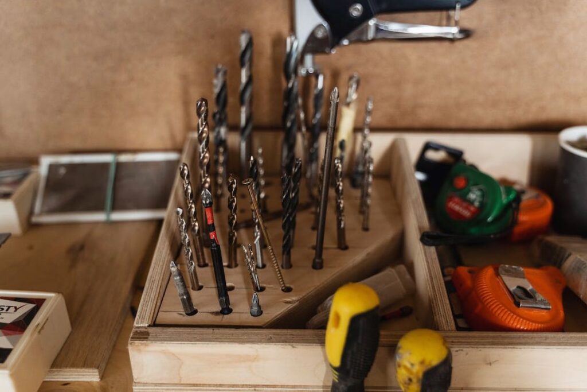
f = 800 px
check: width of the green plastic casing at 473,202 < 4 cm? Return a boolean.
False
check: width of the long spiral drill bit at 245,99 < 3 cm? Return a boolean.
True
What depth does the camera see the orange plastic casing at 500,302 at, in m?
0.539 m.
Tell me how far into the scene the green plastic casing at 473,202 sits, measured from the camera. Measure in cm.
64.1 cm.
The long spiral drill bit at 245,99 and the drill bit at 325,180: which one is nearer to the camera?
The drill bit.
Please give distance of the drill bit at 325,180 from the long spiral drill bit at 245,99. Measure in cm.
15.0 cm.
